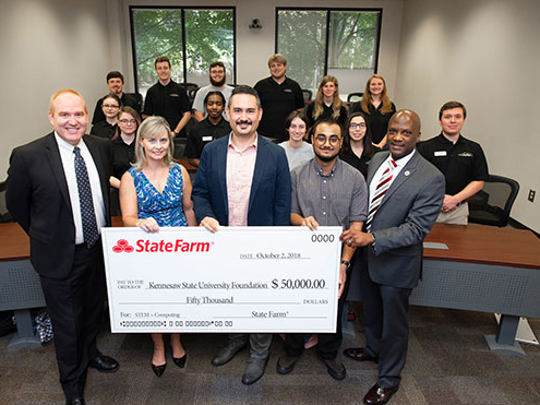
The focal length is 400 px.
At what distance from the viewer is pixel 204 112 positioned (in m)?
4.20

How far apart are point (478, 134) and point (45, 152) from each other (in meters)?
5.16

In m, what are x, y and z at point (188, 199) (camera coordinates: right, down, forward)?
(-0.43, -0.02, 2.11)

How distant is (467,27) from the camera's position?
578 cm

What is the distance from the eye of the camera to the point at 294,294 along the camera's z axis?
1.87 metres

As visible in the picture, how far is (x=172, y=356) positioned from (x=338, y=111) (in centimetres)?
274

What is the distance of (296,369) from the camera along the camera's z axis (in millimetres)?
2322

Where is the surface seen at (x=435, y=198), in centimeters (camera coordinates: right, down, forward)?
(74, -2, 182)

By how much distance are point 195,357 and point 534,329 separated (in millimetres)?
2275

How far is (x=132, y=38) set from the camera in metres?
8.31

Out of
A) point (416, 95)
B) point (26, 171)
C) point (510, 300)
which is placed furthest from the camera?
point (416, 95)

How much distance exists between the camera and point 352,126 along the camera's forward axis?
2722 mm

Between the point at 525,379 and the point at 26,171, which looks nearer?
the point at 26,171

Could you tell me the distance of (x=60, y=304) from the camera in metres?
1.86

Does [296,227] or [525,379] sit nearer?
[296,227]

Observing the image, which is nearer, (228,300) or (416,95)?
(228,300)

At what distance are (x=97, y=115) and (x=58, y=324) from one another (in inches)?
120

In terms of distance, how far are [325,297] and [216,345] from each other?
0.97 meters

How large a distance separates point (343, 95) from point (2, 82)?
6520mm

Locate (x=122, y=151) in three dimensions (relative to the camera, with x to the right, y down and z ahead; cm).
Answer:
(-115, -40, 308)

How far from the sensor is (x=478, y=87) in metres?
5.39

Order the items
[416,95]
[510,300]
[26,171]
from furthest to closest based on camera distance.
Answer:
[416,95], [510,300], [26,171]

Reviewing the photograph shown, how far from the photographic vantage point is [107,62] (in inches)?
305
